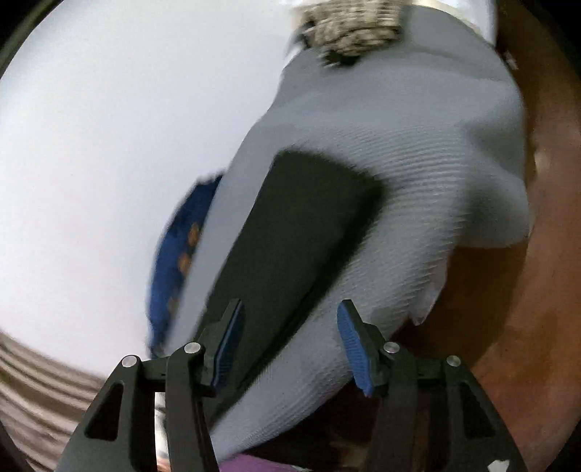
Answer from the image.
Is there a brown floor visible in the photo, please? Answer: Yes, a brown floor is visible.
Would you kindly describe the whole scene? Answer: The view is tilted and shows a grey fabric-covered surface with a dark green piece of cloth lying on it. Other fabrics, including a patterned one and a blue one, are further away, and a brown floor is visible on the right. Two black gripper fingers reach in from the bottom of the picture.
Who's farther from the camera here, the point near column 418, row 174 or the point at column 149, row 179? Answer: point at column 149, row 179
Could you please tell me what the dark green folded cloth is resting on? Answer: The dark green cloth is resting on a grey fabric-covered surface.
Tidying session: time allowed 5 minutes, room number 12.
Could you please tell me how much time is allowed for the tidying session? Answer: The time allowed is 5 minutes.
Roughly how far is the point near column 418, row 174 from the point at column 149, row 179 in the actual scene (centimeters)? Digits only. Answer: 71.6
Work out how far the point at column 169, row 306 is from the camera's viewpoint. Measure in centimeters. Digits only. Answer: 70.5
